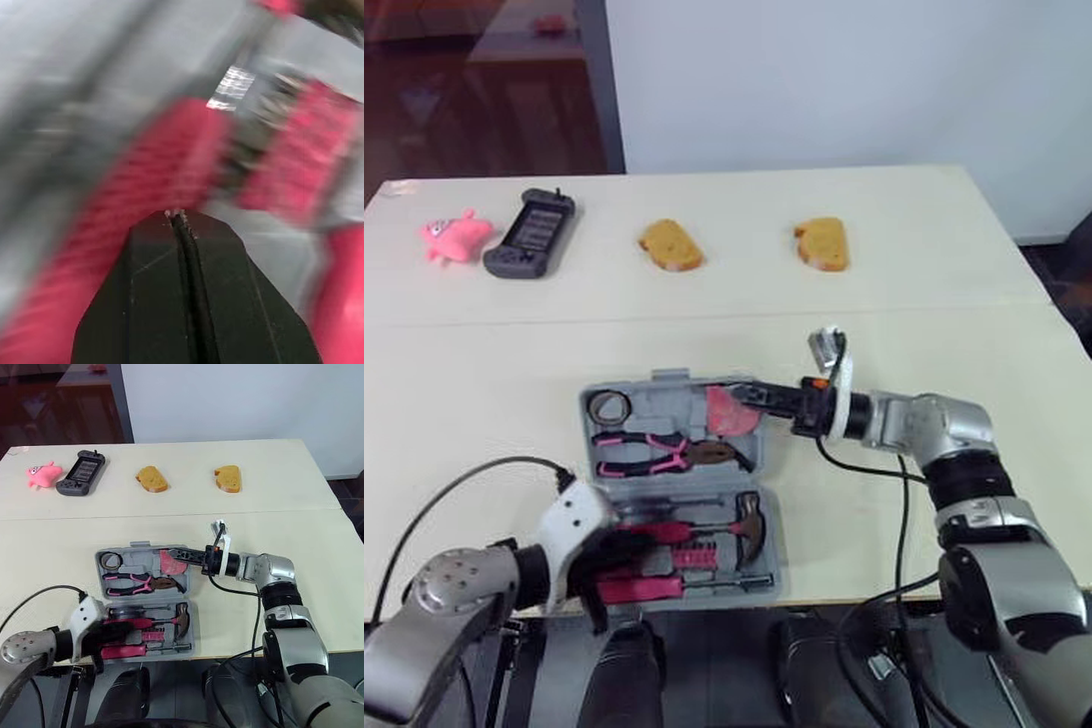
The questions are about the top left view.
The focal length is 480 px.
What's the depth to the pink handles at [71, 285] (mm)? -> 91 mm
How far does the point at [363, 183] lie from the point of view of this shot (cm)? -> 13.0 cm
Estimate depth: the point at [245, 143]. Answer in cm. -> 12.4 cm
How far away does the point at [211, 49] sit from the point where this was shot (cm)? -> 13.6 cm
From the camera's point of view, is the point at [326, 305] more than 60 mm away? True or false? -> true
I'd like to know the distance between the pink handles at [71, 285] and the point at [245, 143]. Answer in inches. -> 2.3 in
